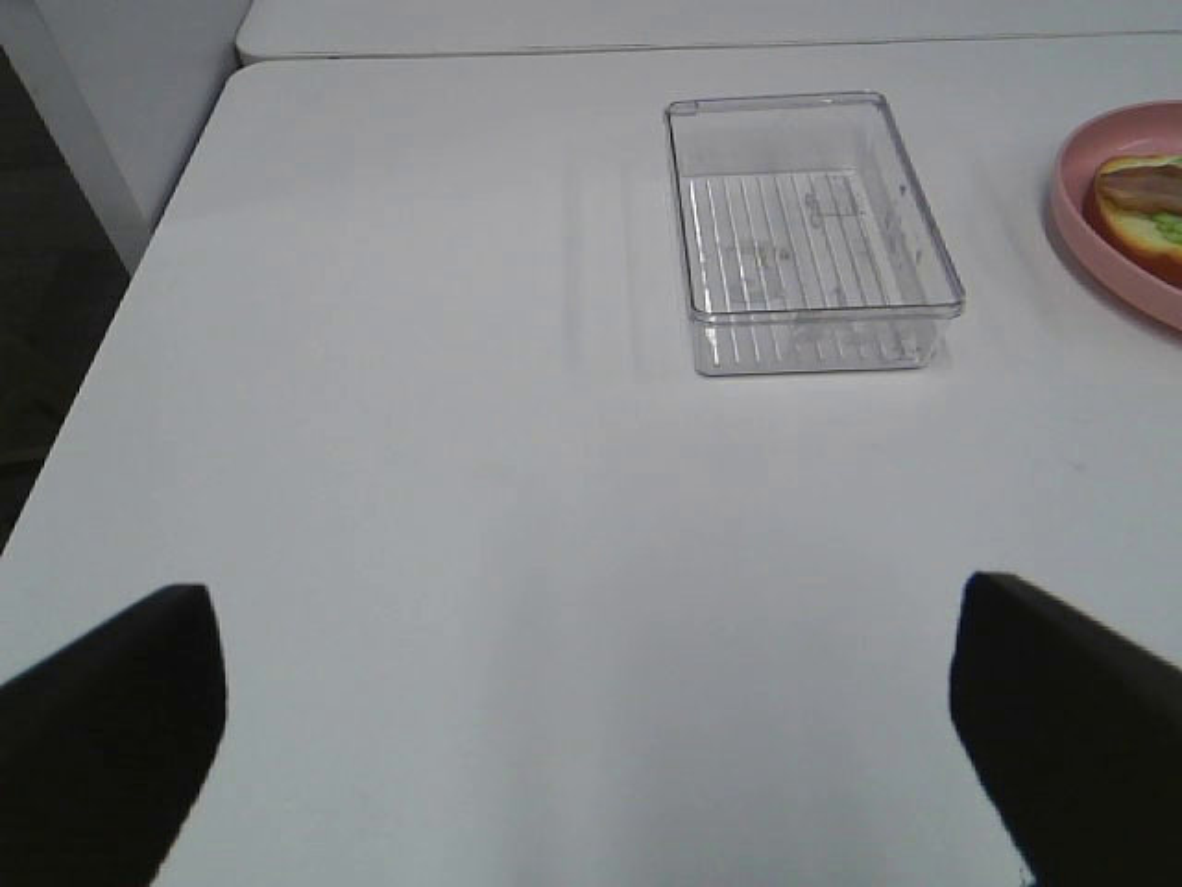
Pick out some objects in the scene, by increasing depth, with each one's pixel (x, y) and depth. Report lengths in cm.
clear plastic basket: [811, 241], 54.8 cm
pink plate: [1149, 128], 57.6 cm

